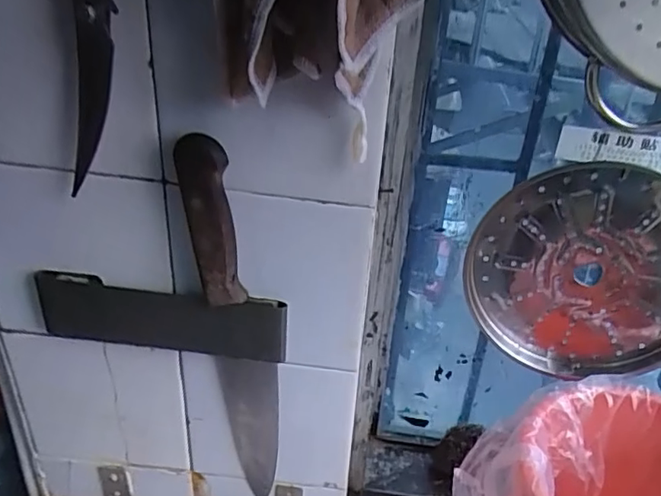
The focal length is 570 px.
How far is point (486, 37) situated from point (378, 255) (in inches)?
35.63

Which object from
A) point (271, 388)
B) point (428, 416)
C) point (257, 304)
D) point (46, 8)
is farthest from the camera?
point (428, 416)

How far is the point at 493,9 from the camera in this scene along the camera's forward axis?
5.716ft

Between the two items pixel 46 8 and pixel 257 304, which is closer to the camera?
pixel 46 8

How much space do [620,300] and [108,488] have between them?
0.55m

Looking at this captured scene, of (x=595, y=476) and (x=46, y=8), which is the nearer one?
(x=46, y=8)

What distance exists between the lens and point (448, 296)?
1.921ft

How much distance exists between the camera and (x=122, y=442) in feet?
1.81

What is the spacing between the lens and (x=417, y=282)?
58.2 centimetres

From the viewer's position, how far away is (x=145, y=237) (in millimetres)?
446

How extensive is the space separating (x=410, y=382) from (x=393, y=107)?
1.117ft

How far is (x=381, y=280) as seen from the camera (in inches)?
19.53

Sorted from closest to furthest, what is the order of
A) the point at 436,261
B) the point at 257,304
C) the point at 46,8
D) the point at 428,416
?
the point at 46,8 < the point at 257,304 < the point at 436,261 < the point at 428,416

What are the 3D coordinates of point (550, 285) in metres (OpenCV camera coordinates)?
(0.221, 0.037, 0.552)

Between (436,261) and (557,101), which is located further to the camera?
(436,261)

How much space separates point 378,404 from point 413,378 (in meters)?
0.06

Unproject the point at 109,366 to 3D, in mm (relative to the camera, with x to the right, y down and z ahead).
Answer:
(-189, 103, 509)

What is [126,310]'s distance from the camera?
1.549ft

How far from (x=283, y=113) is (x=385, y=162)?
0.380ft

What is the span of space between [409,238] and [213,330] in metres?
0.21

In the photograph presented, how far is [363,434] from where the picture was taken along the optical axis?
58.5cm

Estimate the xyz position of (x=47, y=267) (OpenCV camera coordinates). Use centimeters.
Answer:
(-21.9, 1.6, 46.9)

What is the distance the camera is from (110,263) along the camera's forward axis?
1.507ft
